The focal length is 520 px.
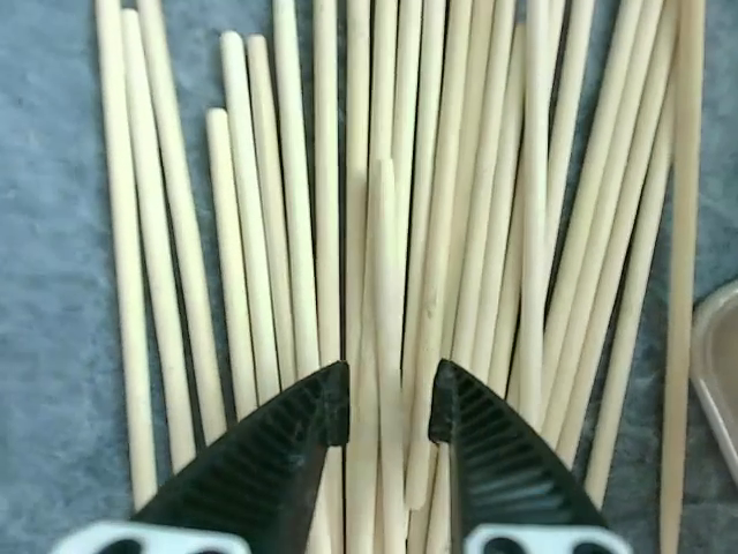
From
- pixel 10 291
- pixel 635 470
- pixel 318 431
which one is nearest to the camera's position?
pixel 318 431

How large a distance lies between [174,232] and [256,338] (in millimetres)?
34

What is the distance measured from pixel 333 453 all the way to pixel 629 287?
92 millimetres

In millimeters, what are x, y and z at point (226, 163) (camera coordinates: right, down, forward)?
(-39, -29, 131)

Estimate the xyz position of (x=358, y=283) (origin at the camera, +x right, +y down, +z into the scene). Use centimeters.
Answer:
(-0.6, 0.1, 13.7)

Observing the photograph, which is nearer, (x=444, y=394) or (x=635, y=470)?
(x=444, y=394)

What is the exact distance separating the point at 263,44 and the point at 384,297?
0.232ft

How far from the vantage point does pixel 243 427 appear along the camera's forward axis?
0.329 feet

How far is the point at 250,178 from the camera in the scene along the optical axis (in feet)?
0.433

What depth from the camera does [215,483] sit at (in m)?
0.088

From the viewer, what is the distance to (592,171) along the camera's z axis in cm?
14.1

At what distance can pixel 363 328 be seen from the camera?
136 mm

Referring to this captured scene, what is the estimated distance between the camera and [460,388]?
113mm

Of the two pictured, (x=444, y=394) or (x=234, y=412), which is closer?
(x=444, y=394)

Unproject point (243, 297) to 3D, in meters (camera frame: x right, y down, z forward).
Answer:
(-0.036, 0.005, 0.134)

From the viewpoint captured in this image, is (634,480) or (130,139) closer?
(130,139)

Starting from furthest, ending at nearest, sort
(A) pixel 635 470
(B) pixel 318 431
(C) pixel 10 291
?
1. (A) pixel 635 470
2. (C) pixel 10 291
3. (B) pixel 318 431

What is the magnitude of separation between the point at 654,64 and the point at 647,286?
61mm

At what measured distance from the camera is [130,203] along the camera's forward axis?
128mm

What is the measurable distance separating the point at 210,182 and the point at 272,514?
3.34 inches

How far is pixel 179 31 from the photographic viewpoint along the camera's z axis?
5.18 inches

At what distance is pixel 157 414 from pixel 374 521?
0.063 metres

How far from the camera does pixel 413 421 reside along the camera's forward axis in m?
0.138
